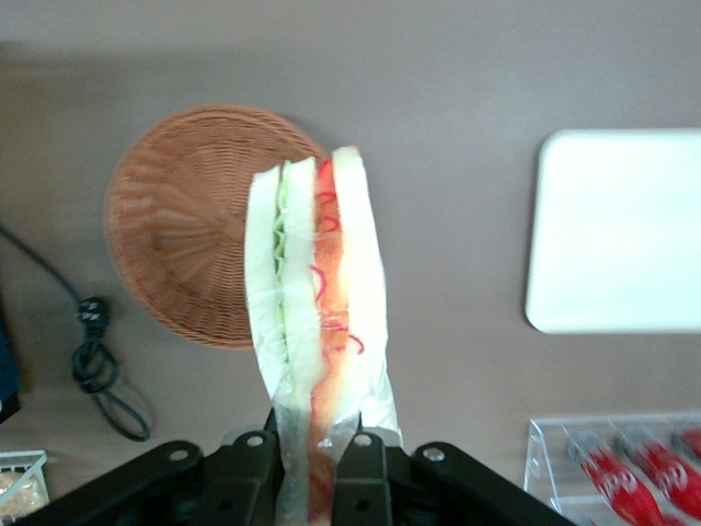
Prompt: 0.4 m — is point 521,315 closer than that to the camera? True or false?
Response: False.

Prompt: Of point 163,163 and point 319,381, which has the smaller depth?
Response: point 319,381

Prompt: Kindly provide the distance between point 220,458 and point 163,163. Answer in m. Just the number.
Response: 0.476

